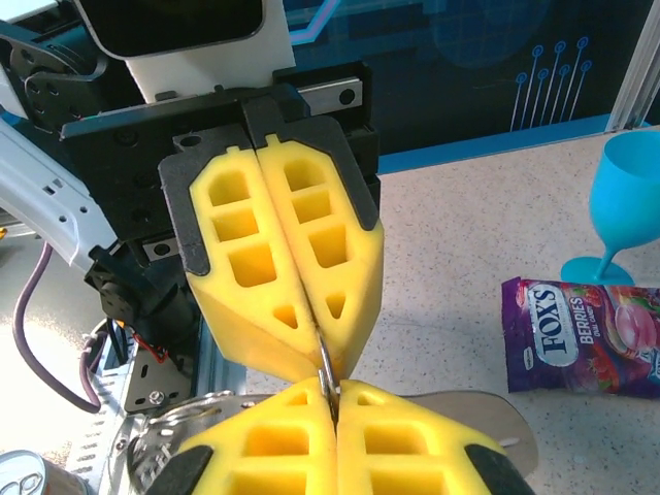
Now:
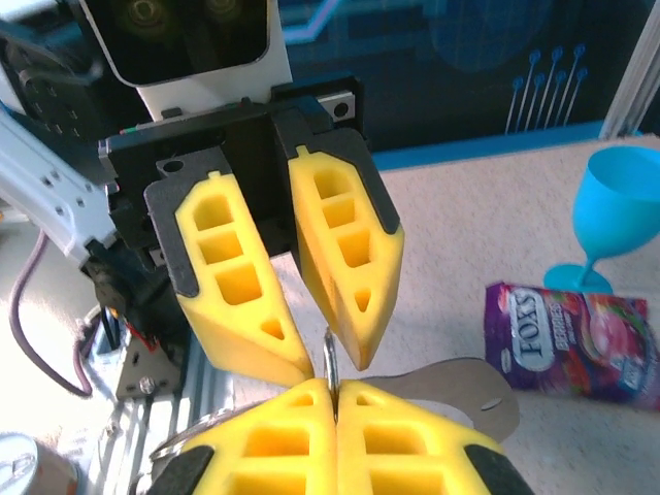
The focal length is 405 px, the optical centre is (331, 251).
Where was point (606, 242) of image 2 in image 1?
[627, 231]
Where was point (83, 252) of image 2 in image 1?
[87, 261]
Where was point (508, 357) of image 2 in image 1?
[531, 354]
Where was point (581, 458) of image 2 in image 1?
[615, 457]
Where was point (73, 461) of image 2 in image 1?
[83, 478]
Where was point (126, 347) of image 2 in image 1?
[134, 359]
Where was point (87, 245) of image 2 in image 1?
[91, 253]
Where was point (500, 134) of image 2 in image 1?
[505, 131]
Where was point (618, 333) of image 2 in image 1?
[644, 325]
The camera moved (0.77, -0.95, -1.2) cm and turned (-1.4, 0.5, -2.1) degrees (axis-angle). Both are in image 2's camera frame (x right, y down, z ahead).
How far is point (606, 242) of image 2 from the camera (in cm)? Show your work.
In image 1: (627, 231)
Lens distortion: small
Without the rotation = (627, 231) rotated by (1.4, -0.5, 2.1) degrees = (623, 232)
Disparity in x = 623 − 606 = 17 px
Pixels from centre = 623 − 331 = 292 px
Depth = (focal length × move right − pixels from centre × move ahead) ÷ disparity = (405 × 0.77 − 292 × (-1.2)) ÷ 17 = (311.85 − (-350.4)) ÷ 17 = 662.25 ÷ 17 = 39.0 cm
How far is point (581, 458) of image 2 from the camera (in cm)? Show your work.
In image 1: (615, 457)
Lens distortion: small
Without the rotation = (615, 457) rotated by (1.4, -0.5, 2.1) degrees = (599, 453)
Disparity in x = 599 − 581 = 18 px
Pixels from centre = 599 − 331 = 268 px
Depth = (focal length × move right − pixels from centre × move ahead) ÷ disparity = (405 × 0.77 − 268 × (-1.2)) ÷ 18 = (311.85 − (-321.6)) ÷ 18 = 633.45 ÷ 18 = 35.2 cm
